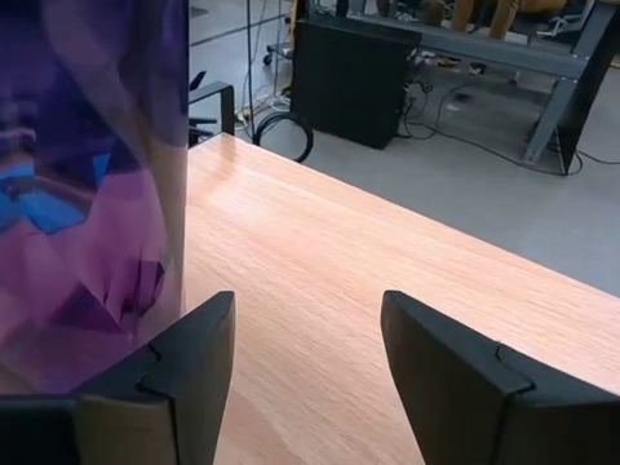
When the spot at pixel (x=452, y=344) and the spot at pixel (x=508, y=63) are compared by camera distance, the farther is the spot at pixel (x=508, y=63).
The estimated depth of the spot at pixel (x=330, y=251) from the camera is 0.20 metres.
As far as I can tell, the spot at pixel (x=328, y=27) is 2.07 metres from the camera.
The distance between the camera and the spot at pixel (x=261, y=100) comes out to 2.44 metres.
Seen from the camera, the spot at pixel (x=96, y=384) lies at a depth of 0.06 metres.
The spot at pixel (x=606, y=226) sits 1.90 metres from the camera.
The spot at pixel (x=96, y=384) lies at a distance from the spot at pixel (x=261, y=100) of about 2.52 metres.
